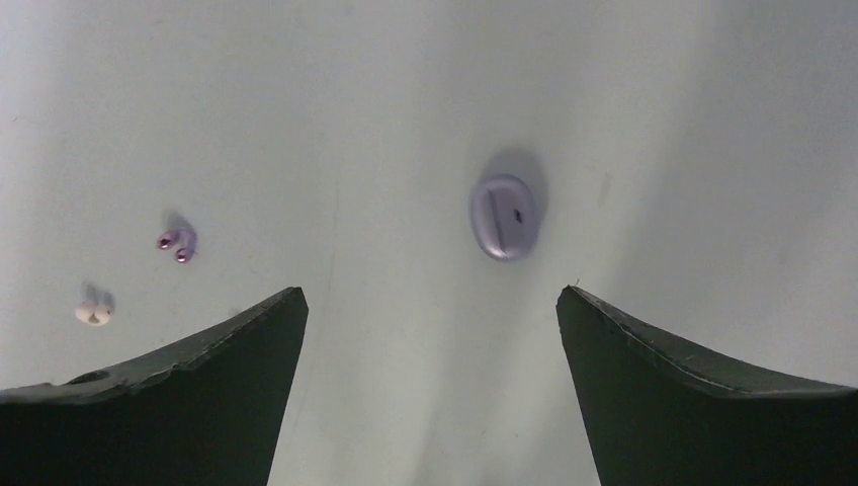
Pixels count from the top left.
Prompt: Does the lilac purple case at [504, 217] surpass 30 mm in width? Write 1 for yes and 0 for no.
Response: 1

Prompt: What's the z-distance of the white earbud at [94, 313] from the camera? Tell me briefly.
Response: Approximately 381 mm.

Prompt: Please compute the straight-line distance between the purple earbud at [181, 253] and the white earbud at [94, 313]. Tell me briefly.
Response: I'd say 106 mm.

